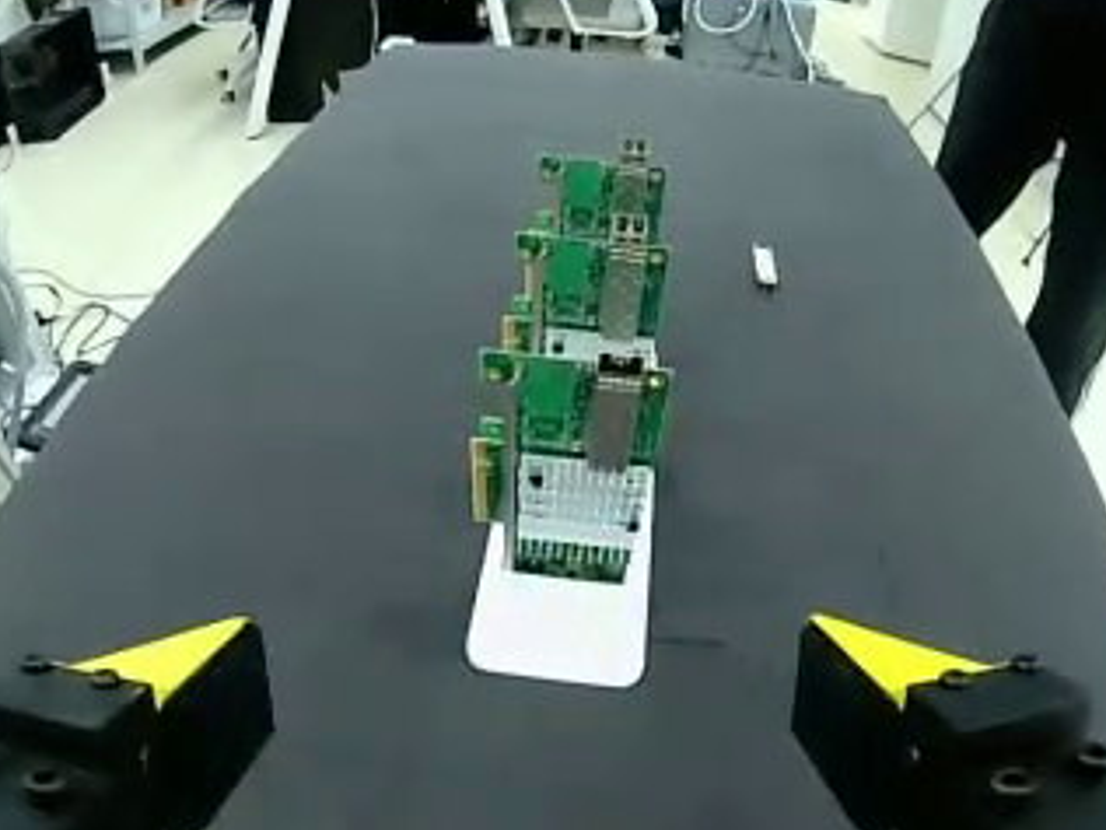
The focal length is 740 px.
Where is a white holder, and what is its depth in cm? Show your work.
Pixel: (540, 625)
Opposite edges: (477, 587), (648, 598)
Size in the image = sqrt((648 - 477)^2 + (598 - 587)^2) = 171 px
True size: about 8.0 cm
Depth = focal length * true size / size in the image = 740 * 8.0 / 171 = 34.6 cm
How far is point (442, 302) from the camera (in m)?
0.51
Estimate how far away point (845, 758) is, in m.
0.09
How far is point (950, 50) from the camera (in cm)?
279.8
